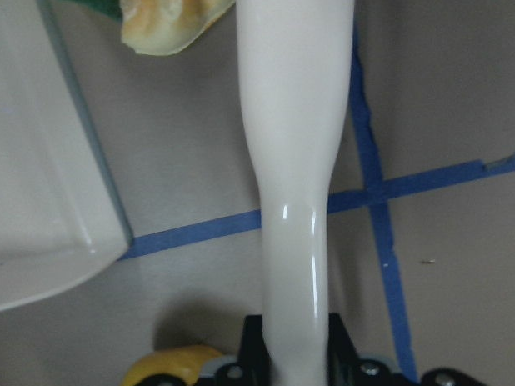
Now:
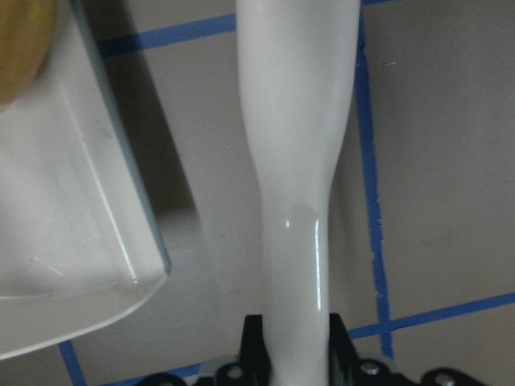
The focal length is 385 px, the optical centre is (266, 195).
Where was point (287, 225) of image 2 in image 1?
moved
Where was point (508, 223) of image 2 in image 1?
out of view
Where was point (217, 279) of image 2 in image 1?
out of view
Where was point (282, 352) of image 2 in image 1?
moved
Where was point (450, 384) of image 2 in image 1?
on the gripper
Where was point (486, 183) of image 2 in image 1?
out of view
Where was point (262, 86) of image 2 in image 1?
moved
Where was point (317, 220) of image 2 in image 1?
moved
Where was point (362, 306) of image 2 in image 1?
out of view
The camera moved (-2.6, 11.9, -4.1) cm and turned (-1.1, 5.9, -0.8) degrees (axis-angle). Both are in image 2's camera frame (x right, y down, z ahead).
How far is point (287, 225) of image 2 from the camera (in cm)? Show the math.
Match in image 1: it moved, so can't triangulate
Estimated depth ≈ 12.3 cm
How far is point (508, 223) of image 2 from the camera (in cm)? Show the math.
Match in image 1: out of view, so can't triangulate
Estimated depth ≈ 28.9 cm
